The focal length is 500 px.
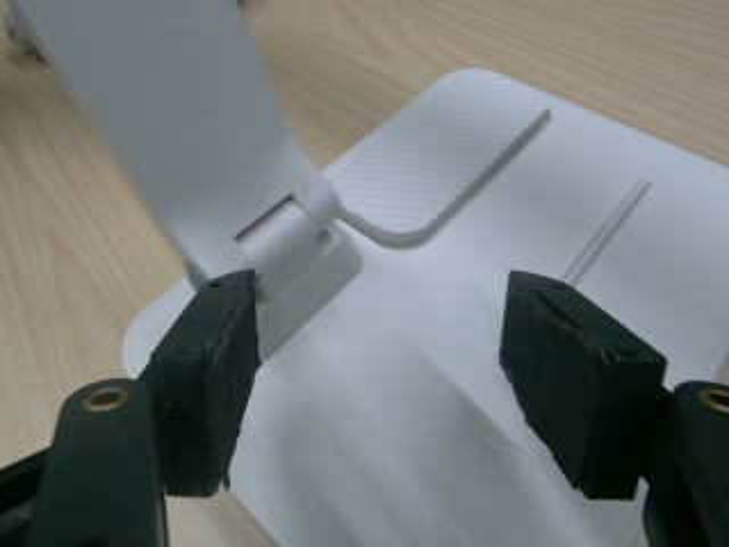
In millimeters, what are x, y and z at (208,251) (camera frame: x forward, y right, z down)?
(104, -34, -5)

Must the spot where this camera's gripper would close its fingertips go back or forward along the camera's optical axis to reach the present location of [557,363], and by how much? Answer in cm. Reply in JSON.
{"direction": "back", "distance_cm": 3.3}

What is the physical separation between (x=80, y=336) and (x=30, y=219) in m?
0.066

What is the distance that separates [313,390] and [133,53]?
0.081 metres

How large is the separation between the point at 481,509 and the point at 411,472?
0.63 inches

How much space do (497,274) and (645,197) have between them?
57mm

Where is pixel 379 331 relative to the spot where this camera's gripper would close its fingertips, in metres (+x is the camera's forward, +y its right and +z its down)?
(0.016, 0.001, 0.006)

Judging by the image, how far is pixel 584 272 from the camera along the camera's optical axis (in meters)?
0.139

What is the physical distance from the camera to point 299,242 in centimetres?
11.7

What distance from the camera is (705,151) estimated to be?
0.189m

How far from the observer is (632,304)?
133 millimetres

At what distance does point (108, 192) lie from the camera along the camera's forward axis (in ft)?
0.626

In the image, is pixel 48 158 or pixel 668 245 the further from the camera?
pixel 48 158

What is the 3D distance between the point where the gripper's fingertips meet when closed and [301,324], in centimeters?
2.5

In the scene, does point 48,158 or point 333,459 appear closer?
point 333,459

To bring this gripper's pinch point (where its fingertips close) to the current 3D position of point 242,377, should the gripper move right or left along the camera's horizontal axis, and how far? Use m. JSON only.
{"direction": "left", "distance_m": 0.022}

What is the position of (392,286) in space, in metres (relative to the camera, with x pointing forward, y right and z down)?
(0.137, 0.008, 0.003)

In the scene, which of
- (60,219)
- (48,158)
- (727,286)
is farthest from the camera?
(48,158)

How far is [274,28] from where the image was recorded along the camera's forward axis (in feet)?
0.873

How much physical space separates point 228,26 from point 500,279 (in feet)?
0.300

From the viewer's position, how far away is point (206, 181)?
0.102m

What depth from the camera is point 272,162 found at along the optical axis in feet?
0.361

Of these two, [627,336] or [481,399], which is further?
[481,399]

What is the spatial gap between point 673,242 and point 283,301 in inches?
4.35

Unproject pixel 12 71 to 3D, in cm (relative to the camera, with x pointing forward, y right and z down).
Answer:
(25.4, -19.0, -10.9)

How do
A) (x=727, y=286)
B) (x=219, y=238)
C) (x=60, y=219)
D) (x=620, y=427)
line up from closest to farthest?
1. (x=620, y=427)
2. (x=219, y=238)
3. (x=727, y=286)
4. (x=60, y=219)

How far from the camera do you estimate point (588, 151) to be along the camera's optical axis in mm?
167
